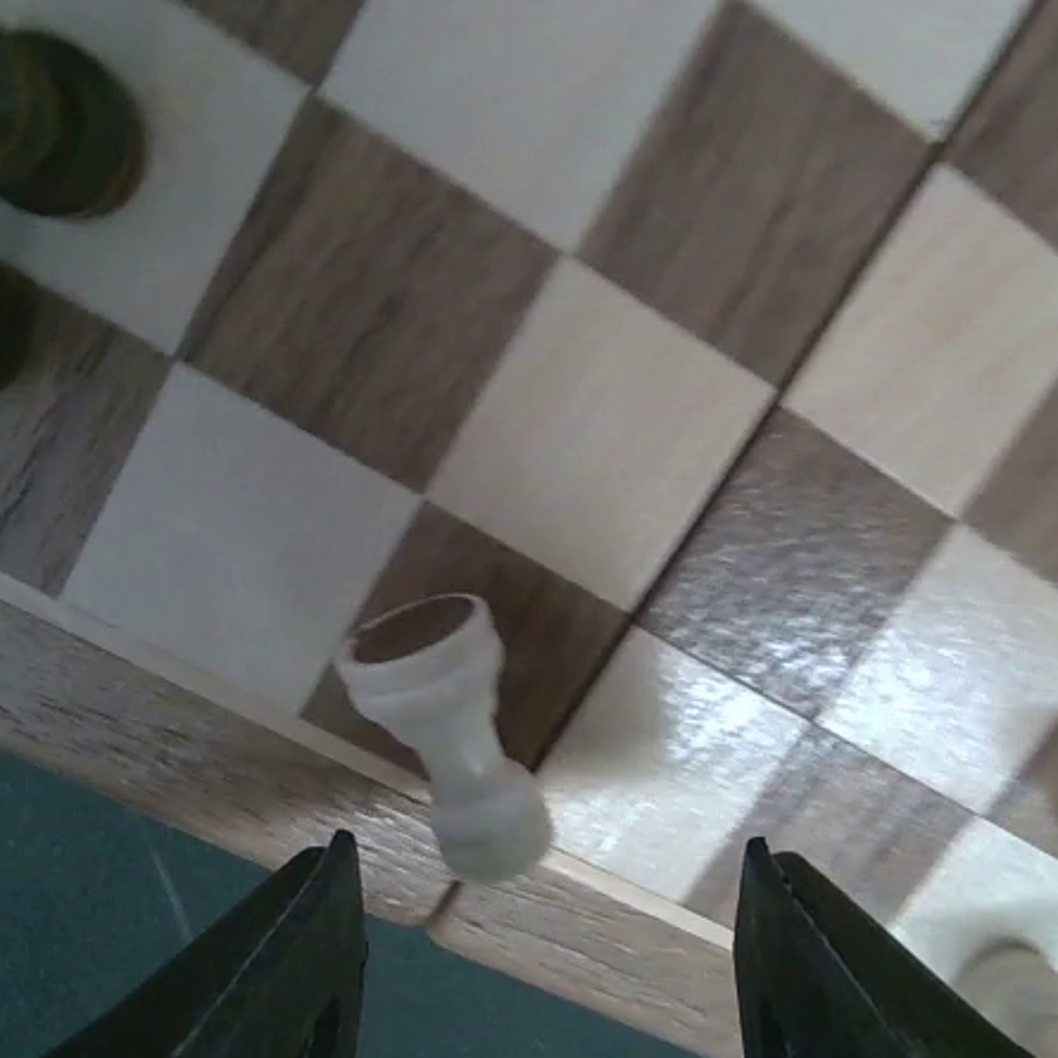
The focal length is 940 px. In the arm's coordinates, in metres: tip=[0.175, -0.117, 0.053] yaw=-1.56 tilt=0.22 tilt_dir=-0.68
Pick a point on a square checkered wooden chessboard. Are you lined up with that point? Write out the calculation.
Square checkered wooden chessboard: at (826, 357)
Going straight down, the gripper lands at: (541, 841)
Error right in the image ~ 0.034 m
Error up in the image ~ 0.053 m
Image right, in the arm's axes = (cos(yaw), sin(yaw)) = (cos(-1.56), sin(-1.56)) = (0.011, -1.000)
Image up, in the arm's axes = (-sin(yaw), cos(yaw)) = (1.000, 0.011)
Move = error right * image right + error up * image up = 0.034 * (0.011, -1.000) + 0.053 * (1.000, 0.011) = (0.053, -0.033) m
New position = tip + move = (0.175, -0.117) + (0.053, -0.033) = (0.228, -0.150) m
Length of the move = sqrt(0.053**2 + (-0.033)**2) = 0.062 m
Lined up (within 0.02 m)? 0.062 >= 0.02, so no
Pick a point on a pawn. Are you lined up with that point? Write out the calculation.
Pawn: at (13, 108)
Going straight down, the gripper lands at: (541, 841)
Error right in the image ~ -0.041 m
Error up in the image ~ 0.073 m
Image right, in the arm's axes = (cos(yaw), sin(yaw)) = (cos(-1.56), sin(-1.56)) = (0.011, -1.000)
Image up, in the arm's axes = (-sin(yaw), cos(yaw)) = (1.000, 0.011)
Move = error right * image right + error up * image up = -0.041 * (0.011, -1.000) + 0.073 * (1.000, 0.011) = (0.073, 0.042) m
New position = tip + move = (0.175, -0.117) + (0.073, 0.042) = (0.248, -0.075) m
Length of the move = sqrt(0.073**2 + 0.042**2) = 0.084 m
Lined up (within 0.02 m)? 0.084 >= 0.02, so no
